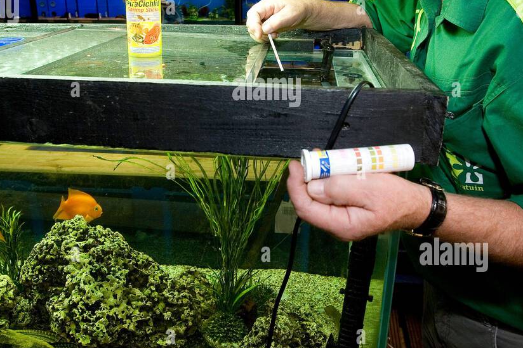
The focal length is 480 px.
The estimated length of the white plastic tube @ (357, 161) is 5.0 inches.
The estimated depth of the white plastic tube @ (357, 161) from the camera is 21.2 inches.
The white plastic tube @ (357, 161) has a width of 1.2 inches.
